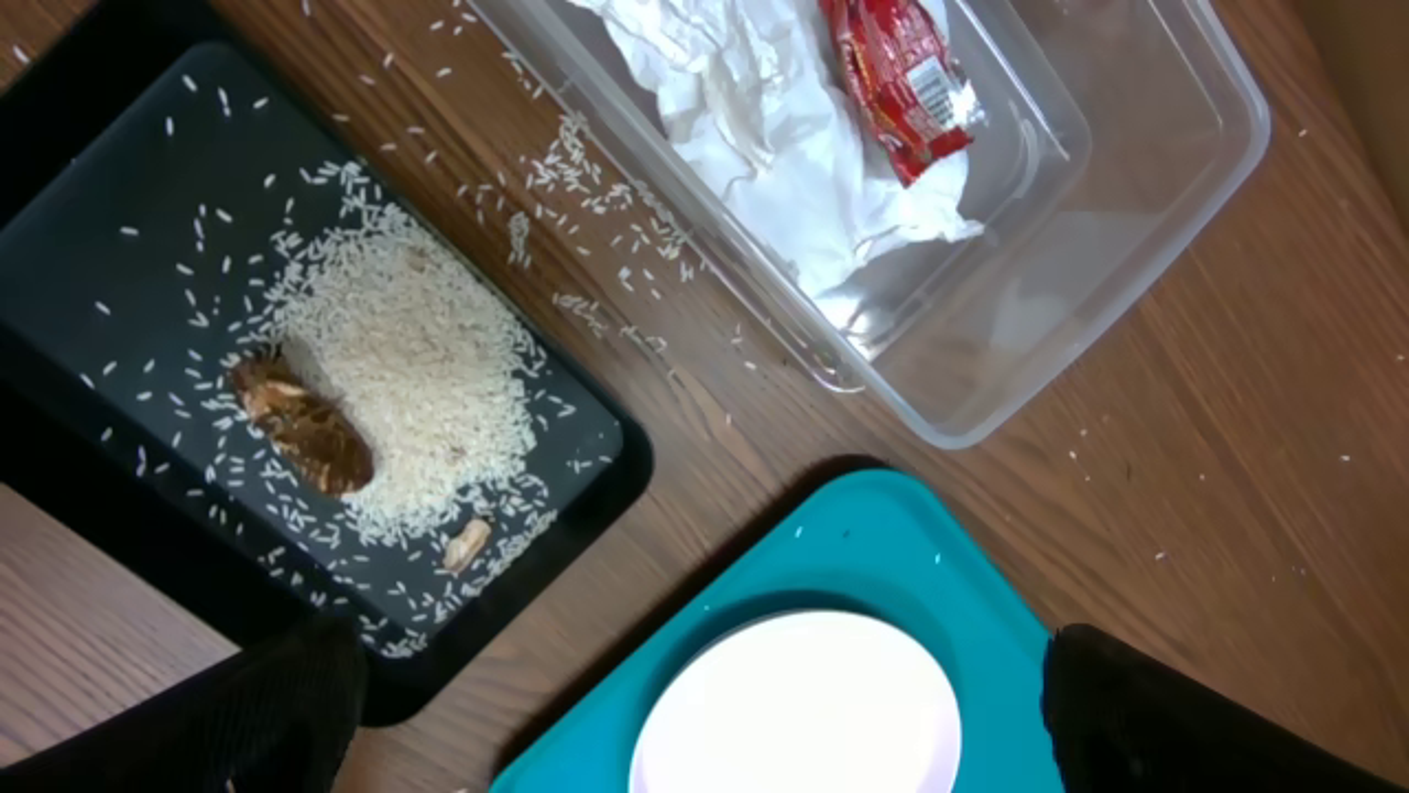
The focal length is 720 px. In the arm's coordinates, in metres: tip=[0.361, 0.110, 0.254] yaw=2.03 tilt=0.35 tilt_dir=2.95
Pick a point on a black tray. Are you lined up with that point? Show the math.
Black tray: at (111, 175)
Spot straight below the gripper: (593, 378)
Offset right in the image: about -0.188 m
Offset up in the image: about 0.086 m
Image right, in the arm's axes = (cos(yaw), sin(yaw)) = (cos(2.03), sin(2.03)) = (-0.443, 0.896)
Image up, in the arm's axes = (-sin(yaw), cos(yaw)) = (-0.896, -0.443)
Move = offset right * image right + offset up * image up = -0.188 * (-0.443, 0.896) + 0.086 * (-0.896, -0.443) = (0.006, -0.207) m
Goal = tip + move = (0.361, 0.110) + (0.006, -0.207) = (0.367, -0.097) m
Length of the move = sqrt(0.006^2 + (-0.207)^2) = 0.207 m
Lined up (within 0.02 m)? 0.207 >= 0.02, so no
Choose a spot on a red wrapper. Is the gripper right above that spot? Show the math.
Red wrapper: at (908, 84)
Spot straight below the gripper: (593, 378)
Offset right in the image: about 0.138 m
Offset up in the image: about 0.132 m
Image right, in the arm's axes = (cos(yaw), sin(yaw)) = (cos(2.03), sin(2.03)) = (-0.443, 0.896)
Image up, in the arm's axes = (-sin(yaw), cos(yaw)) = (-0.896, -0.443)
Move = offset right * image right + offset up * image up = 0.138 * (-0.443, 0.896) + 0.132 * (-0.896, -0.443) = (-0.179, 0.065) m
Goal = tip + move = (0.361, 0.110) + (-0.179, 0.065) = (0.182, 0.175) m
Length of the move = sqrt((-0.179)^2 + 0.065^2) = 0.190 m
Lined up (within 0.02 m)? 0.190 >= 0.02, so no
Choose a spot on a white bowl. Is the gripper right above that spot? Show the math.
White bowl: at (809, 708)
Spot straight below the gripper: (593, 378)
Offset right in the image: about 0.113 m
Offset up in the image: about -0.186 m
Image right, in the arm's axes = (cos(yaw), sin(yaw)) = (cos(2.03), sin(2.03)) = (-0.443, 0.896)
Image up, in the arm's axes = (-sin(yaw), cos(yaw)) = (-0.896, -0.443)
Move = offset right * image right + offset up * image up = 0.113 * (-0.443, 0.896) + (-0.186) * (-0.896, -0.443) = (0.117, 0.184) m
Goal = tip + move = (0.361, 0.110) + (0.117, 0.184) = (0.478, 0.294) m
Length of the move = sqrt(0.117^2 + 0.184^2) = 0.218 m
Lined up (within 0.02 m)? 0.218 >= 0.02, so no
